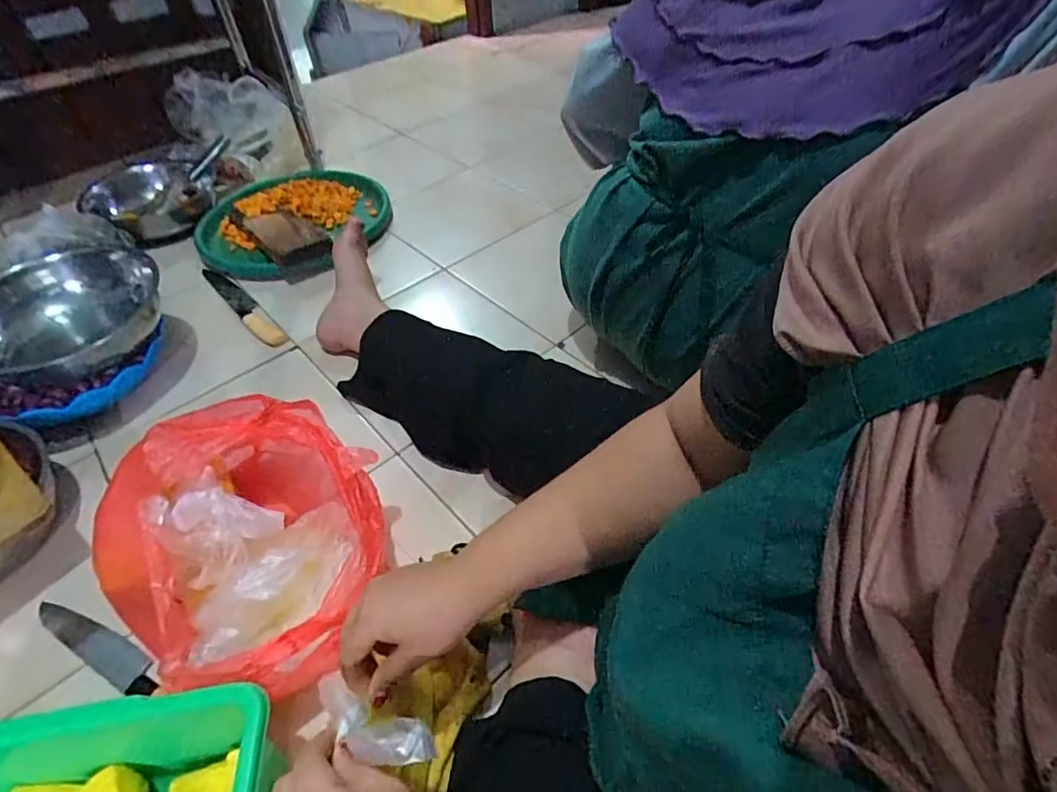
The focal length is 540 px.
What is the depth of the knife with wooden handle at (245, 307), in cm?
93.7
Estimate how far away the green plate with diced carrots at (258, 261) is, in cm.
109.7
